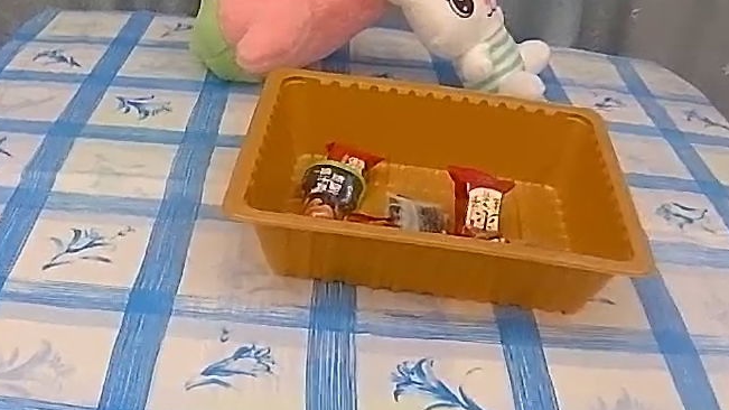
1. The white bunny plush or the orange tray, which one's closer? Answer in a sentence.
In the comparison between the orange tray and the white bunny plush, the closer to the camera is the orange tray.
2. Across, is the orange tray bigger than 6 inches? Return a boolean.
True
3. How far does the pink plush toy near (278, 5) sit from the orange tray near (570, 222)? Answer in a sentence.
In the real scene, the orange tray near (570, 222) and the pink plush toy near (278, 5) are separated by 13.0 inches, point to point.
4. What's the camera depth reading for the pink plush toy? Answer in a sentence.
The pink plush toy appears at a camera distance of 28.9 inches.
